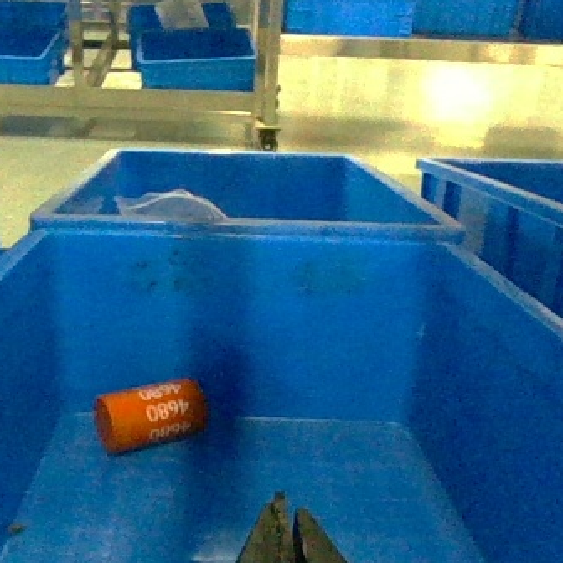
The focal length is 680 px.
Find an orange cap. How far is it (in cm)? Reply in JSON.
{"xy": [151, 414], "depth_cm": 51.3}
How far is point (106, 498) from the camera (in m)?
0.47
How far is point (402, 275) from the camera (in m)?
0.52
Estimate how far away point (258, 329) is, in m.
0.54
